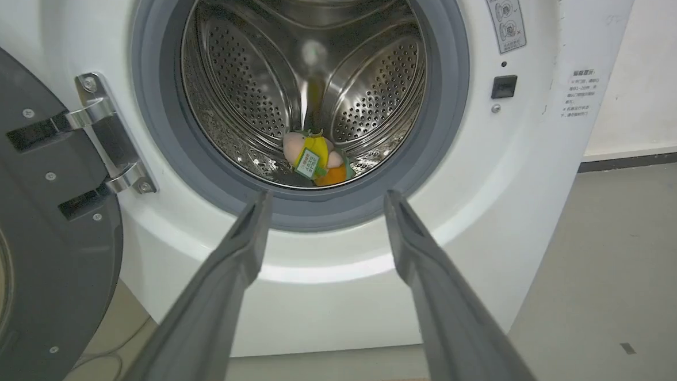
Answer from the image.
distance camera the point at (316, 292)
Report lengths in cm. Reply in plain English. In this image, the depth of the point at (316, 292) is roughly 42.7 centimetres.
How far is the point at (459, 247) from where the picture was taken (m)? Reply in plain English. From the lens, the point at (459, 247) is about 0.379 metres away.
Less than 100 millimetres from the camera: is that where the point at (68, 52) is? No.
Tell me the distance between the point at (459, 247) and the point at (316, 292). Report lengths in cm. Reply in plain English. distance from the point at (459, 247) to the point at (316, 292) is roughly 21.4 centimetres
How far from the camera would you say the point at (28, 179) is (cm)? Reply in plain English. In this image, the depth of the point at (28, 179) is roughly 23.2 centimetres.
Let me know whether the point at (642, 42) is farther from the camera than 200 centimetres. No.
